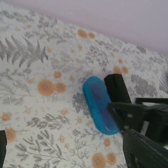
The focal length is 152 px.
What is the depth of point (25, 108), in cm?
34.4
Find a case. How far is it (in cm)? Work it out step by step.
Pixel: (98, 103)
Edges: (89, 77), (110, 134)
Size in pixels = √((110 − 89)² + (134 − 77)²) = 61 px
Actual size ≈ 15.7 cm
Depth = focal length × actual size / size in pixels = 152 × 15.7 / 61 = 39.1 cm
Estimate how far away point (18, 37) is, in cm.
41.9
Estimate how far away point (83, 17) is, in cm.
52.3
